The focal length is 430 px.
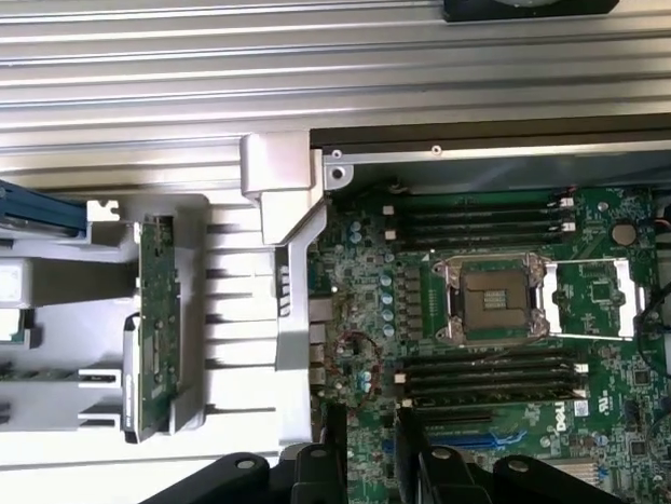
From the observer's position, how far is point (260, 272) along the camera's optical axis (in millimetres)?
378

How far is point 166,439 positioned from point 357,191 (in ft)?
0.892

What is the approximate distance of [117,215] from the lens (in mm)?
255

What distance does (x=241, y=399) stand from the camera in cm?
37.1

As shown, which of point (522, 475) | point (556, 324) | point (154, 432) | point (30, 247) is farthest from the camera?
point (30, 247)

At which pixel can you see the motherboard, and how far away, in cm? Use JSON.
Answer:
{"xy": [500, 308], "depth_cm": 35.4}

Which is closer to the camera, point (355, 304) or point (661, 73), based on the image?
point (355, 304)

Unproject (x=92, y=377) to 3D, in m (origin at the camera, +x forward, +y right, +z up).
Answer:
(0.346, -0.201, -0.103)

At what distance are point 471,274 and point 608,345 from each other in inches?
5.15

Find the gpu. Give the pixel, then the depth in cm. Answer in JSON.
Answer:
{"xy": [155, 318], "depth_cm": 31.3}

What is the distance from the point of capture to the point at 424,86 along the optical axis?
0.390m

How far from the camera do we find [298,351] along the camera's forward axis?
0.213 meters

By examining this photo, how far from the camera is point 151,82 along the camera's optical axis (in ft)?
1.279

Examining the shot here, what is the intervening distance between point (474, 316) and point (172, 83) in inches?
13.40

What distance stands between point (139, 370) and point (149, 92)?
25.2 cm

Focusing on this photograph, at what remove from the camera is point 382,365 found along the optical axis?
353mm

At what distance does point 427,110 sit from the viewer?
38.9cm

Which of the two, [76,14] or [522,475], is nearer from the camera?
[522,475]

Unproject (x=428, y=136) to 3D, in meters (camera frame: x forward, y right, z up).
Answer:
(0.212, 0.047, 0.058)
